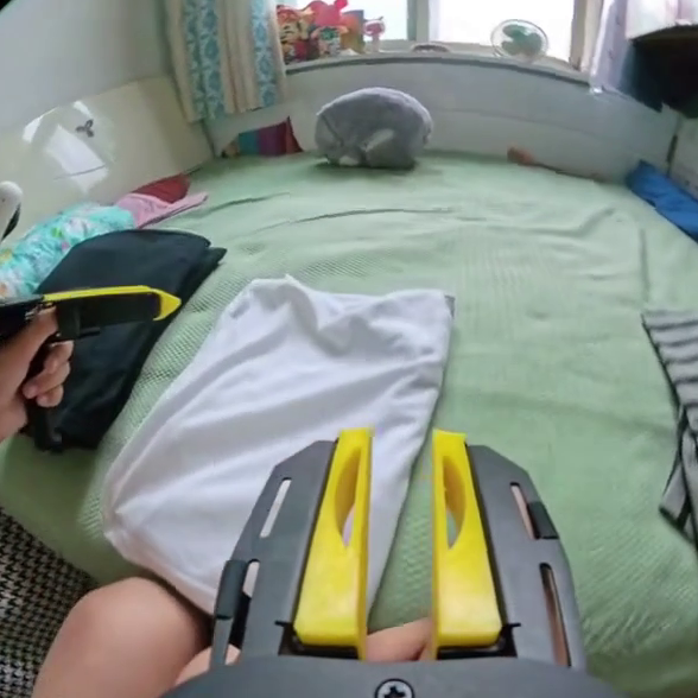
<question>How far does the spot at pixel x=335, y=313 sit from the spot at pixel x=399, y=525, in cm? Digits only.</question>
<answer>27.0</answer>
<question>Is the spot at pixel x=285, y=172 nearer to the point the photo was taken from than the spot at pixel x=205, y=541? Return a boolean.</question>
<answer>false</answer>
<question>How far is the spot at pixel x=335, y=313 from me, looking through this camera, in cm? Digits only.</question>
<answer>42.0</answer>
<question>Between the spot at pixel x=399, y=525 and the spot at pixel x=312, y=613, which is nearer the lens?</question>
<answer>spot at pixel x=312, y=613</answer>
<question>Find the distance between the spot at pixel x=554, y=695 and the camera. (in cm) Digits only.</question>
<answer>2.5</answer>
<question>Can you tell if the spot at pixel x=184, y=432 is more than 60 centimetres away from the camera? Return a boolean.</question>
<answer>false</answer>
